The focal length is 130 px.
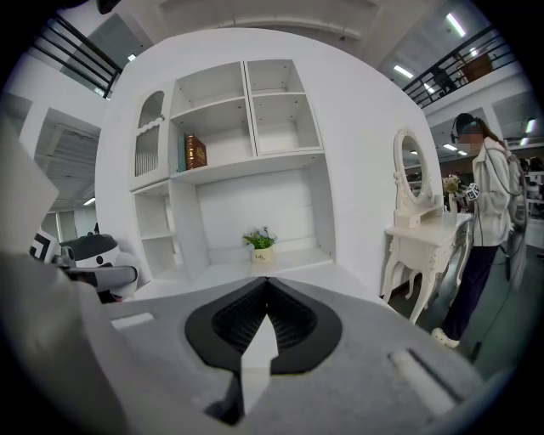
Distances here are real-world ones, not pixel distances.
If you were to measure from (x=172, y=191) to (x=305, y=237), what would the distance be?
2.463ft

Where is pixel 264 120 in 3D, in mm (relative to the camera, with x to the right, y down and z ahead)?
(-32, -564, 657)

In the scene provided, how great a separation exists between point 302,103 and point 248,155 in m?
0.411

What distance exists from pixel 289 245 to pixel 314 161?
49.6 centimetres

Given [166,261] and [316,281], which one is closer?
[316,281]

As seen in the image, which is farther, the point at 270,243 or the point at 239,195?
the point at 239,195

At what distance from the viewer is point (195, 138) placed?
0.567 metres

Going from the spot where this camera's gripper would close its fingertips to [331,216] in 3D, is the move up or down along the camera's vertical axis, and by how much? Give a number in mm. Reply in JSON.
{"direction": "up", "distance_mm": 50}

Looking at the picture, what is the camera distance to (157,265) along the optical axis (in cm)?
57.7

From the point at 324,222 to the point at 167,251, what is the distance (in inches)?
37.90

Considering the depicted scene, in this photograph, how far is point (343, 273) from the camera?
1.494ft

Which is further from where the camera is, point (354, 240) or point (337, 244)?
point (354, 240)

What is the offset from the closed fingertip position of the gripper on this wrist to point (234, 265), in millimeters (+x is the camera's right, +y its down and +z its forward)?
(-197, 231, 580)

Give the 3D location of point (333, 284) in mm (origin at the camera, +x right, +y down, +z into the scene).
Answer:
(231, 250, 408)

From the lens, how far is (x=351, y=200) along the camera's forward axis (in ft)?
2.499

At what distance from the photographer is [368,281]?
833mm

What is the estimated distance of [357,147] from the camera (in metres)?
0.732

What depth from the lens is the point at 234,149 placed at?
70.9 cm

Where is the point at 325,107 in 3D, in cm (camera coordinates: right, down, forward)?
(38.6, -74.9, 69.2)

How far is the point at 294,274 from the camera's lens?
20.51 inches

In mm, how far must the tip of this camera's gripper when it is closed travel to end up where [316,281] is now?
434

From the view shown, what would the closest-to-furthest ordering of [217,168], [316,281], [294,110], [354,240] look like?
[316,281]
[217,168]
[294,110]
[354,240]

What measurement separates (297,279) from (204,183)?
720 millimetres

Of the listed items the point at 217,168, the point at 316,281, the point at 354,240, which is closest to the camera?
the point at 316,281

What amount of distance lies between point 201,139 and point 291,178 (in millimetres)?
630

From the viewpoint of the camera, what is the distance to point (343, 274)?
445 millimetres

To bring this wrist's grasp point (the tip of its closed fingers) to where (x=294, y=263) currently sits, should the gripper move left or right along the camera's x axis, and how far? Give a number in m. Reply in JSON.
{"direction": "right", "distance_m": 0.125}
